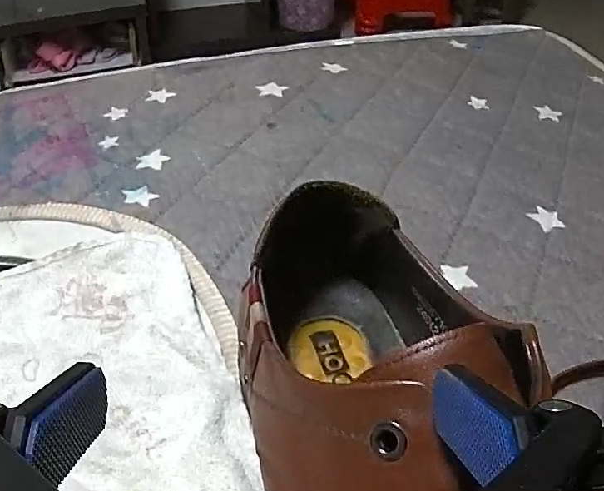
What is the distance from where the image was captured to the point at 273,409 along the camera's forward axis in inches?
7.40

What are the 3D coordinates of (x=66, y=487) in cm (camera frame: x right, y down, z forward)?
(-9.3, 9.8, 22.2)

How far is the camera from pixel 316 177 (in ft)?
1.268

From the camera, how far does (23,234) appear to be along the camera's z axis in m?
0.343

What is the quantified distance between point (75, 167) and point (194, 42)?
5.265 ft

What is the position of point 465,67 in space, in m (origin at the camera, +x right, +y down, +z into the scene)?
(0.145, -0.154, 0.515)

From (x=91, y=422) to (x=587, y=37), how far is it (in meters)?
2.622

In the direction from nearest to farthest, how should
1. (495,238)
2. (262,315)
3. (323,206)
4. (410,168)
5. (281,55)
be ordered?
1. (262,315)
2. (323,206)
3. (495,238)
4. (410,168)
5. (281,55)

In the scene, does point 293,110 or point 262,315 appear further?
point 293,110

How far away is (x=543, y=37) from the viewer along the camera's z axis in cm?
58.2

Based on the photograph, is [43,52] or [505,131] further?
[43,52]

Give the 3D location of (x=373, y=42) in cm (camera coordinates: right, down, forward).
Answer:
(6.7, -18.7, 55.3)

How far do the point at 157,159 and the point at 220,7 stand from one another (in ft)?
6.212

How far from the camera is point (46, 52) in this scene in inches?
66.53

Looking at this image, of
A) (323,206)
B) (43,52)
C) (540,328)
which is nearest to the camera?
(323,206)

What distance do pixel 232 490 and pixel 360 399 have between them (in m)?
0.091

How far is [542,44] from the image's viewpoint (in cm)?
56.8

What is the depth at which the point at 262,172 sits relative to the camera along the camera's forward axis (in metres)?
0.390

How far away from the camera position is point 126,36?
5.703 ft

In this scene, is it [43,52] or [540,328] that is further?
[43,52]

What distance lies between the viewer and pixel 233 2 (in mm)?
2136

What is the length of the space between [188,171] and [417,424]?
276 mm

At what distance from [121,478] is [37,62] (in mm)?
1755
